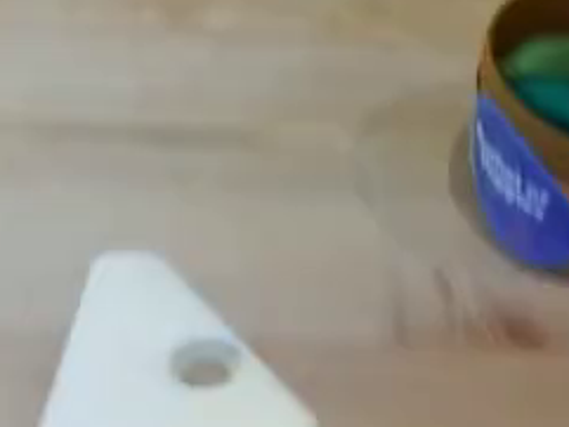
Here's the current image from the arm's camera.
[request] What distance is the point at (109, 173) from the camera at?
[reply] approximately 458 millimeters
[request] In three-dimensional space, how far apart are the point at (496, 362) and the point at (109, 173)?
[reply] approximately 219 millimeters
[request] depth from camera for the point at (393, 246)
[reply] approximately 435 millimeters
[request] Distance of the point at (565, 395) relative to the point at (541, 175)?
[reply] approximately 100 millimeters
[request] If you measured from the camera, would the point at (277, 102) or the point at (541, 175) be closer?
[reply] the point at (541, 175)
[request] At what distance from the camera does the point at (565, 395) appear?
[reply] approximately 388 millimeters
